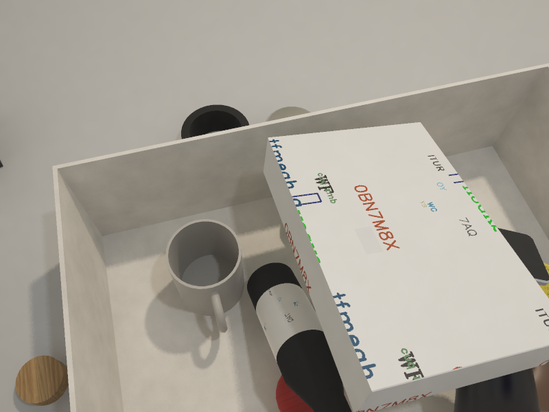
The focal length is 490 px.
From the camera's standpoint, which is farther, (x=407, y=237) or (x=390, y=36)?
(x=390, y=36)

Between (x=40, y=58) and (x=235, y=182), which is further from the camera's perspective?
(x=40, y=58)

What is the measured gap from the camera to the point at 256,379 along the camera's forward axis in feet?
1.899

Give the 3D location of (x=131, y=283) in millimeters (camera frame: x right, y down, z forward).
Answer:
(-185, 100, 632)

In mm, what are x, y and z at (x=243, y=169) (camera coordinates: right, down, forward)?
(-39, -46, 617)

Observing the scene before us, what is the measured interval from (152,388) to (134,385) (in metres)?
0.021

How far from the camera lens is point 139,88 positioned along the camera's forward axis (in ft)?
2.606

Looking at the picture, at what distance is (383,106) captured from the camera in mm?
583

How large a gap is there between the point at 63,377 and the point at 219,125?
0.402 metres

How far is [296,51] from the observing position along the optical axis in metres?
0.842

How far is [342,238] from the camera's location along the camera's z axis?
1.439ft

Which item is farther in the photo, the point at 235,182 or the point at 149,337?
the point at 235,182

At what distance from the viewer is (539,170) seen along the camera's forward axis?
0.663 meters

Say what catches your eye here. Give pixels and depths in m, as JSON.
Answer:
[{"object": "mug", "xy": [206, 265], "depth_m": 0.642}, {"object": "cylinder", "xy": [42, 380], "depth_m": 0.555}, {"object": "box", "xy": [403, 265], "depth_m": 0.426}]

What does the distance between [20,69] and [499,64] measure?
80.8 cm

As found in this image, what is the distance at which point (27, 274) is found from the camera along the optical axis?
0.638m

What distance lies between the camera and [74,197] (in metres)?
0.562

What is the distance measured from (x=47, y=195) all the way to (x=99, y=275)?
18.1 cm
